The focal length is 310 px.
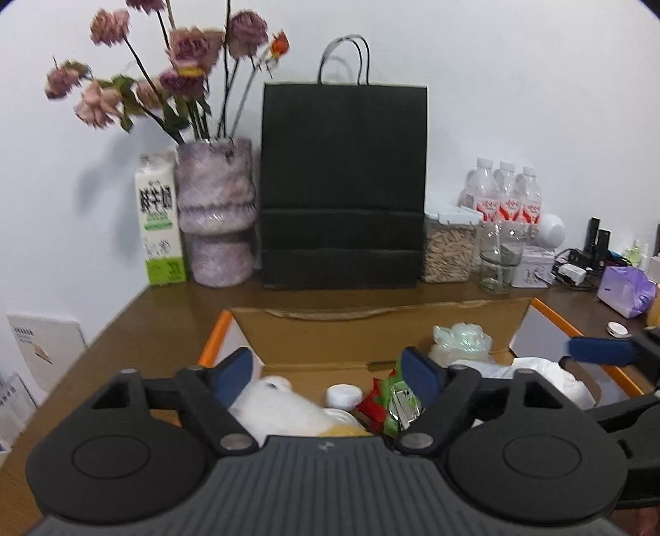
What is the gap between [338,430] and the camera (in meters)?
0.163

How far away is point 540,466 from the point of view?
41mm

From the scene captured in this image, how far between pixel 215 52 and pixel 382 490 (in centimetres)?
44.8

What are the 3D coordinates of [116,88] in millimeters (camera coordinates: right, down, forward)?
(-295, -262, 296)

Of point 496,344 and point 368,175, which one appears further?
point 368,175

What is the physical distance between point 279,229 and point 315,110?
19.3 centimetres

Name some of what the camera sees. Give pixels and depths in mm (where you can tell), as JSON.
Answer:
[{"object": "bench", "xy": [165, 322], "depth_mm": 389}, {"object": "red-green wrapper", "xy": [392, 402], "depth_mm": 213}, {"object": "white cap", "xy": [341, 395]}, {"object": "open cardboard box", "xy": [371, 326], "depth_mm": 292}, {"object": "crumpled white bag", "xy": [276, 408], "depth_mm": 170}]

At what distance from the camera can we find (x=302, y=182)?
0.448m

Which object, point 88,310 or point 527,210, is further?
point 88,310

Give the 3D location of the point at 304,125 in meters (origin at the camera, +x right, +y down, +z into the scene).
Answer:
(-0.034, -0.223, 0.421)

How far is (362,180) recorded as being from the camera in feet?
1.472

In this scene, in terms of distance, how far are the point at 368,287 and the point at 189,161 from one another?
34.8 centimetres

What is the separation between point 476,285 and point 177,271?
1.763 feet

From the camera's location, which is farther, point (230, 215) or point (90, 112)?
point (230, 215)

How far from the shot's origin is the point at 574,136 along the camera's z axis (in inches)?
20.19

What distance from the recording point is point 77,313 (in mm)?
633

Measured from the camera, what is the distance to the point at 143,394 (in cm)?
7.6

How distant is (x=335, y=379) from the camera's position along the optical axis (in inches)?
11.42
